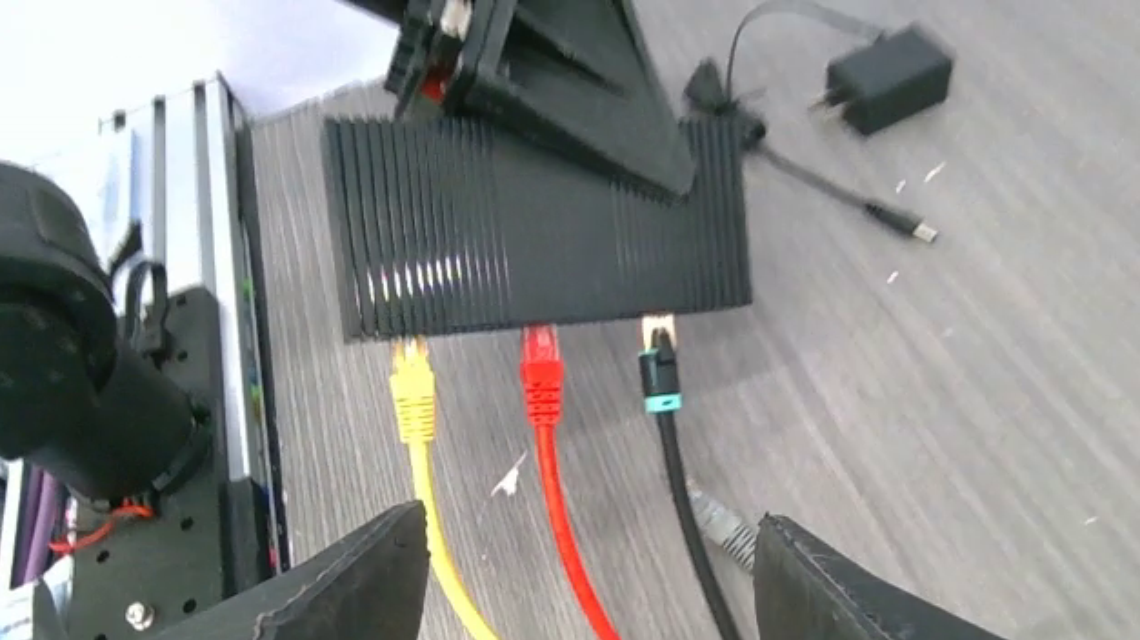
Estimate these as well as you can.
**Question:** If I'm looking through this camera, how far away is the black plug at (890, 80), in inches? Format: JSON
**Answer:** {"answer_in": 14.5}

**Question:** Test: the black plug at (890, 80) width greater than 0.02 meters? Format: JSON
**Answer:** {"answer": true}

